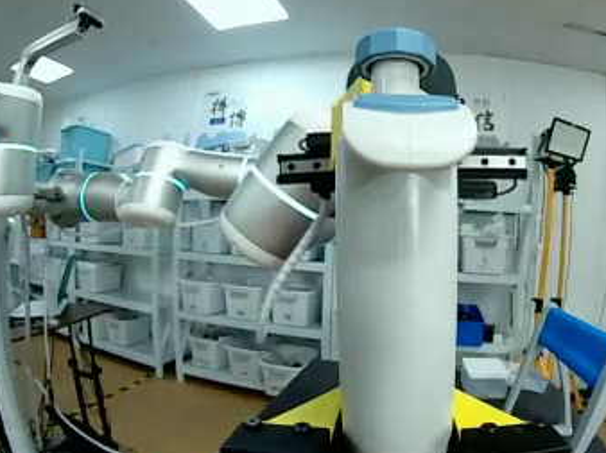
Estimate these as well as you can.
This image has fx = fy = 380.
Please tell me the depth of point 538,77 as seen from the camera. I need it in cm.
236.2 cm
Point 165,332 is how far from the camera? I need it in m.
2.814 m
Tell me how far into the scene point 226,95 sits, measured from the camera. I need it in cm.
319.2 cm
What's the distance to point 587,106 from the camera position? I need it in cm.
222.4 cm
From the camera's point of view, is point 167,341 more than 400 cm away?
no
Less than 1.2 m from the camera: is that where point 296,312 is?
no
